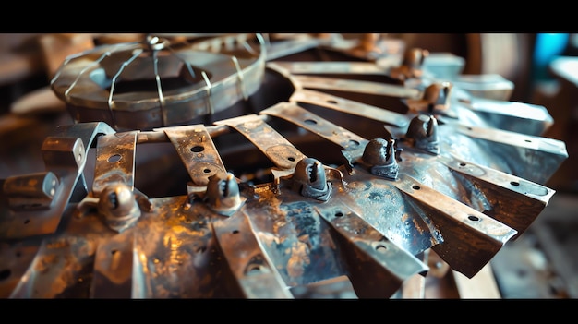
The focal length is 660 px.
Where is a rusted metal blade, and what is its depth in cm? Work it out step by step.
Pixel: (458, 227)
Endpoints: (400, 179), (492, 257)
Apparent span = sqrt((492 - 400)^2 + (257 - 179)^2) = 121 px
Real span: about 8.5 cm
Depth = focal length * real span / apparent span = 660 * 8.5 / 121 = 46.4 cm
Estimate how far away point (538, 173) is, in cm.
56.7
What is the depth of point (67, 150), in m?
0.458
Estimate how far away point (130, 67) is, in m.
0.602
